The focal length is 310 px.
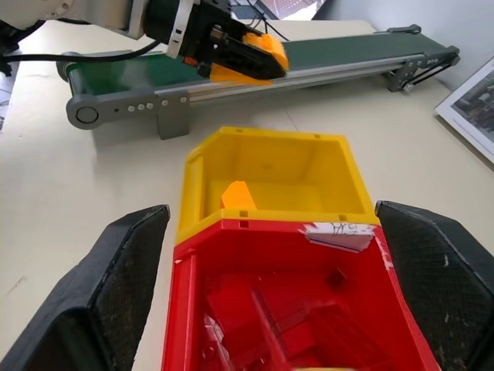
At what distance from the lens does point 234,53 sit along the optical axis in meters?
0.302

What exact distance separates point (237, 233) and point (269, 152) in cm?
12.6

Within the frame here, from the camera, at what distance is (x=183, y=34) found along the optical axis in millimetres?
295

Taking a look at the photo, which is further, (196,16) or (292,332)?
(196,16)

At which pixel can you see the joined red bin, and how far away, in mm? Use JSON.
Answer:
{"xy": [292, 309], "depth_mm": 262}

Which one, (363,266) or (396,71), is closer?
(363,266)

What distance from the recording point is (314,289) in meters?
0.282

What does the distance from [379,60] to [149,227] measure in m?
0.565

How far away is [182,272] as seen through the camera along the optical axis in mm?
244

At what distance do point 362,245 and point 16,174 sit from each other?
0.374 m

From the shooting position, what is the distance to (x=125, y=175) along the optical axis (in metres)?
0.359

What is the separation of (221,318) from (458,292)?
0.642 feet

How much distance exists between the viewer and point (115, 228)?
75 mm

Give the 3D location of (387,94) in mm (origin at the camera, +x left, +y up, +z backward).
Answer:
(-277, 176, -588)

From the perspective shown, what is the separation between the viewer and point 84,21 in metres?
0.281

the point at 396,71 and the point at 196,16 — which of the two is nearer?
the point at 196,16

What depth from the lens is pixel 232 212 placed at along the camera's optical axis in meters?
0.245

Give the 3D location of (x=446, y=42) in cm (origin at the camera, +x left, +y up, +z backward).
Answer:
(-43.3, 30.5, -64.7)
